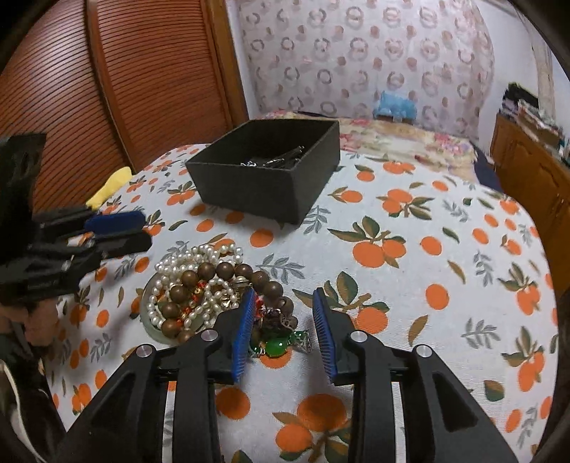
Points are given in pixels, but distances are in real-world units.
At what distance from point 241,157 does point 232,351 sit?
260 millimetres

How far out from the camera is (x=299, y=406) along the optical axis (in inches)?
3.86

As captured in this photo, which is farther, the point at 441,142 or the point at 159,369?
the point at 441,142

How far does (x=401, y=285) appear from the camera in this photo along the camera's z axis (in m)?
0.139

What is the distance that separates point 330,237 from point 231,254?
0.085 metres

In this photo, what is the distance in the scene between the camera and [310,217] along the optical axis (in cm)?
20.1

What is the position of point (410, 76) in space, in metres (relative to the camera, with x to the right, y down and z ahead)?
(1.048, -1.361, 1.210)

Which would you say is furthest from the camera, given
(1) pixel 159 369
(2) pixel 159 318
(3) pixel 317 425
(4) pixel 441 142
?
(4) pixel 441 142

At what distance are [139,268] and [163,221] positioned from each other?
0.230 feet

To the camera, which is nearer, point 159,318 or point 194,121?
point 159,318

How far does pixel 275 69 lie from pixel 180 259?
222.4 cm

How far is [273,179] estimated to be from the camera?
16.6cm

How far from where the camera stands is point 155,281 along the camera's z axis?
0.165m

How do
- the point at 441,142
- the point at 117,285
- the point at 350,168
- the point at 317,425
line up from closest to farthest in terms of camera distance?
the point at 317,425, the point at 117,285, the point at 350,168, the point at 441,142

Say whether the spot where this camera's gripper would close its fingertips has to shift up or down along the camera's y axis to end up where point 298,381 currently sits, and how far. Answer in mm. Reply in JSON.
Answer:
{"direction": "down", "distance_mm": 46}

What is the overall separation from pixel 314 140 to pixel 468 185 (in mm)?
209

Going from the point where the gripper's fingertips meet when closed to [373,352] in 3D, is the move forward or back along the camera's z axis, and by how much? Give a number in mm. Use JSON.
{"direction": "back", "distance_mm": 62}

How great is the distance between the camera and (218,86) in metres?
1.045

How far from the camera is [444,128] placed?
133.4 cm

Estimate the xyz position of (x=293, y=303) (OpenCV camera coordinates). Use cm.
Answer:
(0.6, 4.3, 14.6)

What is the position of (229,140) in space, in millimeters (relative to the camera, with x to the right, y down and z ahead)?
(-68, -126, 250)

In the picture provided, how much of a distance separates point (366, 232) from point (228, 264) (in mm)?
116

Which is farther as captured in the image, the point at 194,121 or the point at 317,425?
the point at 194,121

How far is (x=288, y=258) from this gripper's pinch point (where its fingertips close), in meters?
0.049

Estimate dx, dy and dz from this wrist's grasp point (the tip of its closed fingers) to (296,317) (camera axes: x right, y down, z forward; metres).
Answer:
(0.007, 0.014, 0.008)

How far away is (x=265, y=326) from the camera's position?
121mm

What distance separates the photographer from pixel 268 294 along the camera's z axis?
5.51 inches
